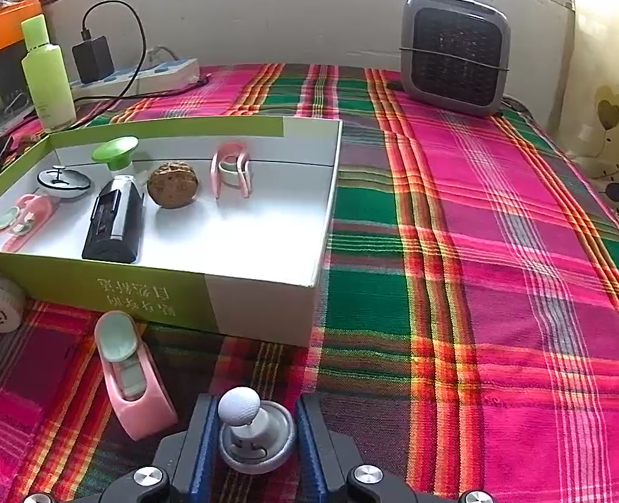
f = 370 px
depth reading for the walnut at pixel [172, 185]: 7.8 in
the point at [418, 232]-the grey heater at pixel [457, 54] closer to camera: The point at [418, 232]
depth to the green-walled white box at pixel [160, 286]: 5.1 in
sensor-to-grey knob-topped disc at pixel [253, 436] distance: 3.8 in
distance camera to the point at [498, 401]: 5.0 in
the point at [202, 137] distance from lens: 9.6 in
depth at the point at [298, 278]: 6.7 in
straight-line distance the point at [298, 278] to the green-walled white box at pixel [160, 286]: 2.6 in
